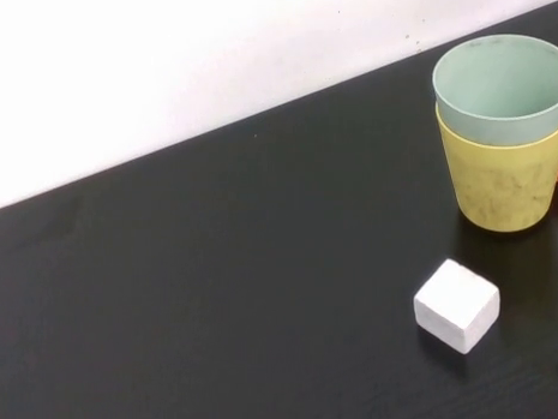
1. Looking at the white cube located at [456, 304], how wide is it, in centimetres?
4.4
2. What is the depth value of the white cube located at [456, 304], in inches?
15.9
